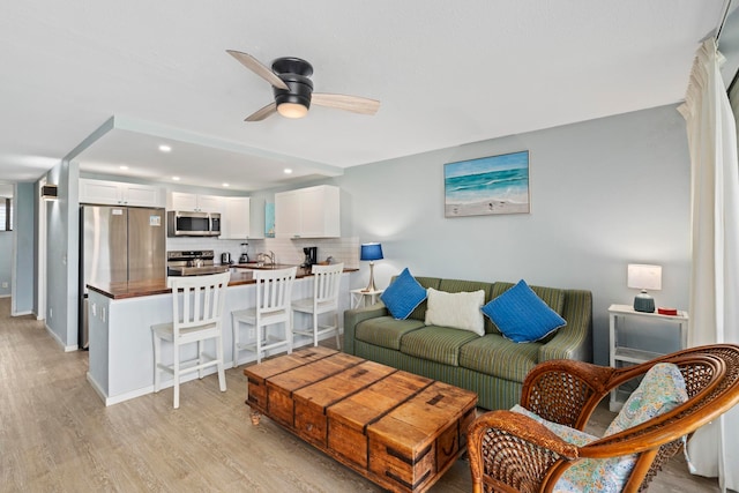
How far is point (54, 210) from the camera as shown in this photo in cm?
475

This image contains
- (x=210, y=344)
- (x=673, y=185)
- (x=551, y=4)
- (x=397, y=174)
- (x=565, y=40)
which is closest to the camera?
(x=551, y=4)

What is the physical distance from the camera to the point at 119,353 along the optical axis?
2877 mm

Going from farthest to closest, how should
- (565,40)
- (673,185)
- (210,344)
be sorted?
(210,344) > (673,185) > (565,40)

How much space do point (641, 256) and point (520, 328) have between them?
3.89 ft

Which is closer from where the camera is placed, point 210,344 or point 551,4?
point 551,4

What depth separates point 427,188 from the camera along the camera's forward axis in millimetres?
4215

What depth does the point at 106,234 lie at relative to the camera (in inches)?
173

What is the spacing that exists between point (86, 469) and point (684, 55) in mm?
4344

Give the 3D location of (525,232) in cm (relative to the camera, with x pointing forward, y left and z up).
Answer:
(348, -159, 14)

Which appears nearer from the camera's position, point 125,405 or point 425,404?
point 425,404

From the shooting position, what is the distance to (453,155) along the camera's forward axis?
397cm

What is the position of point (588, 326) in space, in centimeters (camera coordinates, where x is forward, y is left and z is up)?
(283, -181, -66)

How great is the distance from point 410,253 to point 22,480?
3.72m

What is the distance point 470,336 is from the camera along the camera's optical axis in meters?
3.04

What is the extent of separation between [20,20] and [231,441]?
8.49 ft

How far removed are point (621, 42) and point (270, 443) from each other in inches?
126

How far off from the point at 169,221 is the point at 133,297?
311 centimetres

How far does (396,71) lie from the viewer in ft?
7.14

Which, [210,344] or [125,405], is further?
[210,344]

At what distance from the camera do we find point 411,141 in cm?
377

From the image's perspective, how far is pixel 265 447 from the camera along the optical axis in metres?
2.22

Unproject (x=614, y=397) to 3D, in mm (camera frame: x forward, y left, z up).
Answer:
(2689, -1930, -1190)
